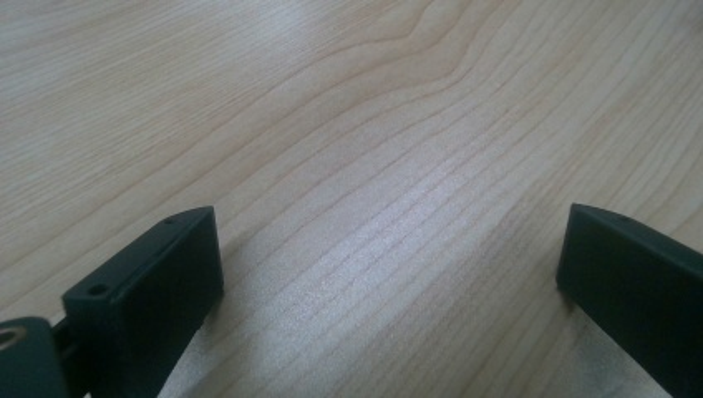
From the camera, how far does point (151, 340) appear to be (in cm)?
6.0

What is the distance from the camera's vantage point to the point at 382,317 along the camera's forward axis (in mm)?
93

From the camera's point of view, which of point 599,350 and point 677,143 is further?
point 677,143

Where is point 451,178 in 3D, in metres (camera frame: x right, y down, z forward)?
(0.031, -0.006, 0.111)

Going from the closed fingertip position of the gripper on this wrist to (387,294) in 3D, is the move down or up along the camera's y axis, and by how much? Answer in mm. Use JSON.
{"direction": "down", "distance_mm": 18}

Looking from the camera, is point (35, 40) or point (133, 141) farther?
point (35, 40)

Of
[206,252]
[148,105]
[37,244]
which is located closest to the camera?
[206,252]

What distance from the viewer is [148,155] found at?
11.6cm

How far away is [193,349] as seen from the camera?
90 mm

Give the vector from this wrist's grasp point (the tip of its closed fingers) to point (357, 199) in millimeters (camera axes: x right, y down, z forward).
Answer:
(-8, -7, -5)

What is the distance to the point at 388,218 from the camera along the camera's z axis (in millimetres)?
105

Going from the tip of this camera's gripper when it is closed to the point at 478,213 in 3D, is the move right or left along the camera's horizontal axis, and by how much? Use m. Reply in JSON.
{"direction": "right", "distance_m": 0.028}

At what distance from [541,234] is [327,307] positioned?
0.064 metres

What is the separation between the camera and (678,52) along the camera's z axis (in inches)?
5.34

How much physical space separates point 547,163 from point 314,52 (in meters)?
0.091

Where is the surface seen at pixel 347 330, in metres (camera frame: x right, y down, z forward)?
(-0.001, 0.034, 0.092)

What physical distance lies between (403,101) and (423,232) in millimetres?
48

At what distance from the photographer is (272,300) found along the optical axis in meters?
0.095

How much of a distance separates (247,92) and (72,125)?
60 millimetres

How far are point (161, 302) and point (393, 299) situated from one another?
0.056 m

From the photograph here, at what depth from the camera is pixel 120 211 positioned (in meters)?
0.107

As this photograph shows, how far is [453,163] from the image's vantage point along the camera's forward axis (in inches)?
4.48

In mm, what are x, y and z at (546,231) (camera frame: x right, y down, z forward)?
(56, 9, 103)

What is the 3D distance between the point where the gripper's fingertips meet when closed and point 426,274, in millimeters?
23

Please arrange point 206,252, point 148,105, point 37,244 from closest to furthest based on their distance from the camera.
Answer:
point 206,252, point 37,244, point 148,105

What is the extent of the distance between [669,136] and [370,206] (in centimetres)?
10.2

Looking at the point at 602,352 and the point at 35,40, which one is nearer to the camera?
the point at 602,352
